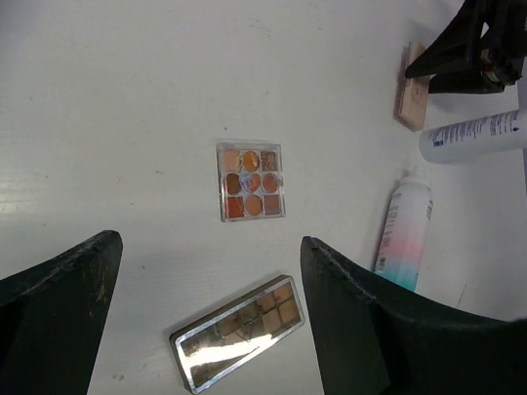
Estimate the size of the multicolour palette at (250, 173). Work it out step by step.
Real span ≈ 7.1 cm
Edge pixels: (248, 143), (253, 219)
Span in the image = √((253 − 248)² + (219 − 143)²) = 76 px
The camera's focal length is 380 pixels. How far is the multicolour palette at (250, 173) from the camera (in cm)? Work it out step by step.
Depth = focal length × real span ÷ span in the image = 380 × 7.1 ÷ 76 = 35.5 cm
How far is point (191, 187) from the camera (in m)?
0.328
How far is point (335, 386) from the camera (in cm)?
10.4
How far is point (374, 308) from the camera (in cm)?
7.8
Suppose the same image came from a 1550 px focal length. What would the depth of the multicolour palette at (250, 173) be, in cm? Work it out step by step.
Depth = focal length × real span ÷ span in the image = 1550 × 7.1 ÷ 76 = 144.8 cm
